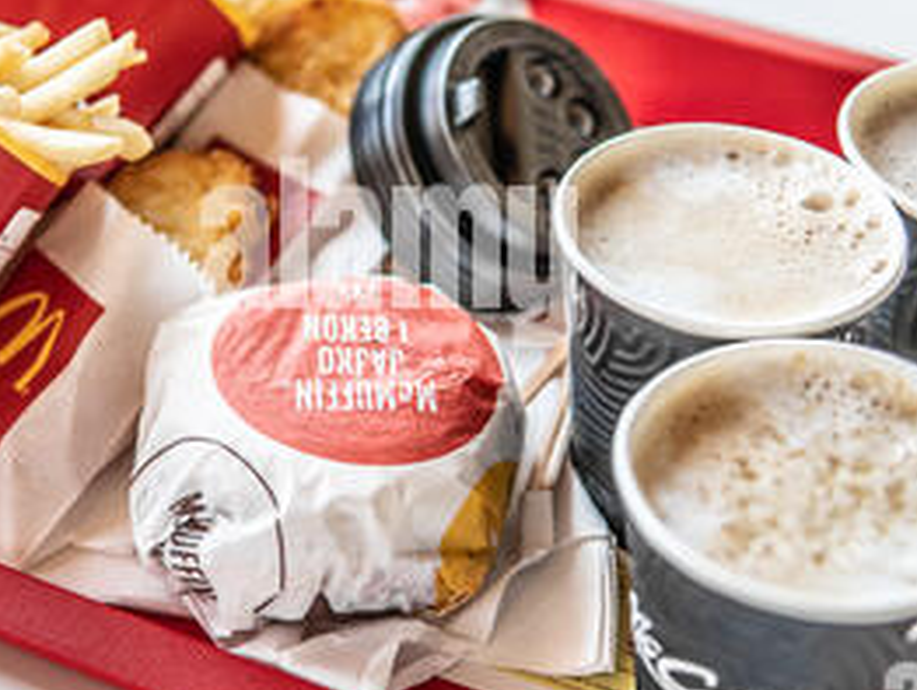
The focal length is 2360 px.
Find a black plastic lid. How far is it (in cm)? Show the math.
Position in the image: (477, 152)
Edges: (453, 295), (502, 19)
Span in the image = sqrt((502 - 453)**2 + (295 - 19)**2) = 280 px
True span ~ 8.1 cm
Depth = focal length * true span / span in the image = 2360 * 8.1 / 280 = 68.3 cm
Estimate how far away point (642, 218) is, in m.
0.59
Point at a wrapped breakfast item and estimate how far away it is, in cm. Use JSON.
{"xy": [47, 376], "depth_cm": 62.1}
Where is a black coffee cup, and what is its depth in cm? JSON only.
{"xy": [796, 639], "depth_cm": 49.2}
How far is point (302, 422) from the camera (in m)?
0.59
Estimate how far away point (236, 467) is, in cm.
57.9
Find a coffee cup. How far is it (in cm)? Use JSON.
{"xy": [803, 558], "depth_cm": 49.9}
